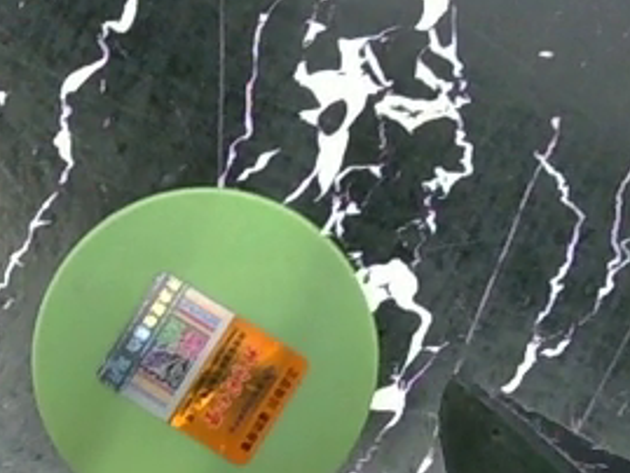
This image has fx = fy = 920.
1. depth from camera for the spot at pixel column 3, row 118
223 mm
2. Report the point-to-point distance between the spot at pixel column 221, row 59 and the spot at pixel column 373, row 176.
49 mm
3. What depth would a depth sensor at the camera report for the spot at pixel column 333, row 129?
236 mm
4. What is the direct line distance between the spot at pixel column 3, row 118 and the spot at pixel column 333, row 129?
83 mm
